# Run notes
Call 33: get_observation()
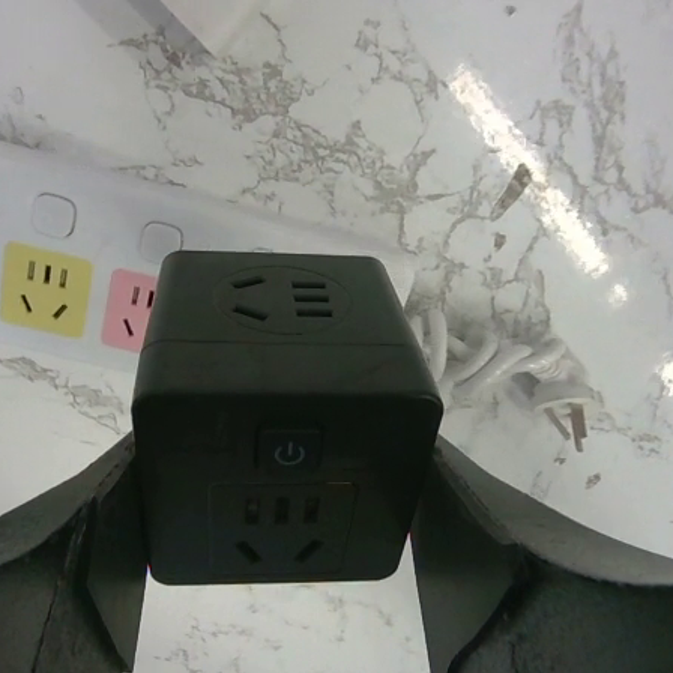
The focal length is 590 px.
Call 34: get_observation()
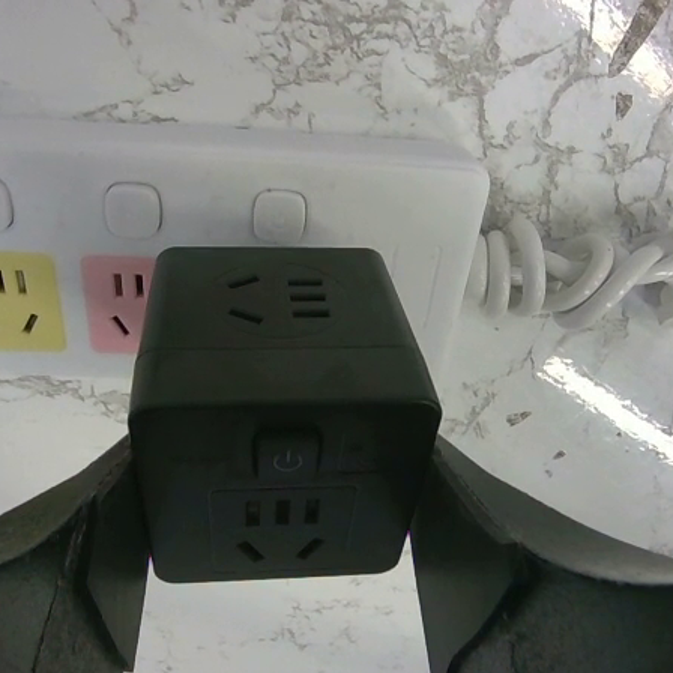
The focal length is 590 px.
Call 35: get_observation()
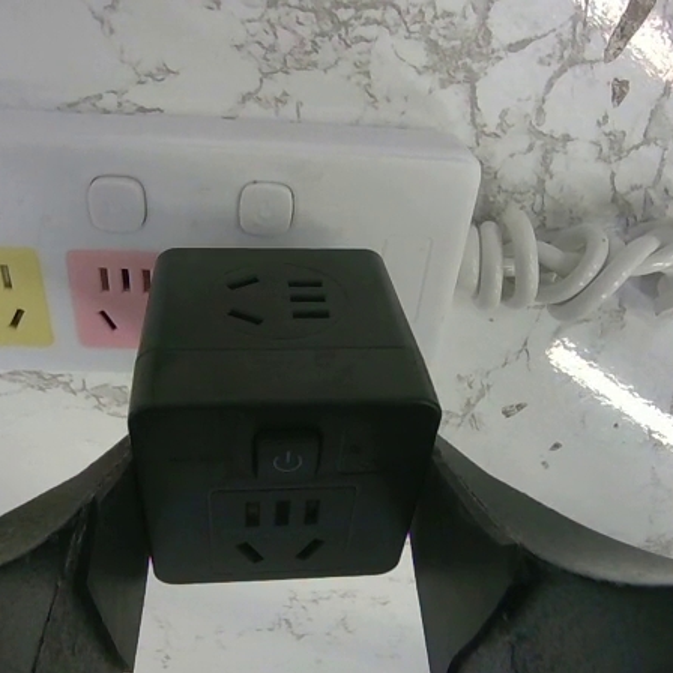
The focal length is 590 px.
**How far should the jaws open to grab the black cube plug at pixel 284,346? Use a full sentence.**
Side to side, the width of the black cube plug at pixel 284,346 is about 5.7 centimetres.

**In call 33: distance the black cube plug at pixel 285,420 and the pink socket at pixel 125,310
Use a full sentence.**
The black cube plug at pixel 285,420 and the pink socket at pixel 125,310 sit about 15.4 centimetres from each other.

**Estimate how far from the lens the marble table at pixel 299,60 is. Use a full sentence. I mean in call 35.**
The photo places the marble table at pixel 299,60 at a depth of 17.3 centimetres.

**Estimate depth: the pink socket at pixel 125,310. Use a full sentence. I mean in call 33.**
The estimated depth of the pink socket at pixel 125,310 from the camera is 24.1 centimetres.

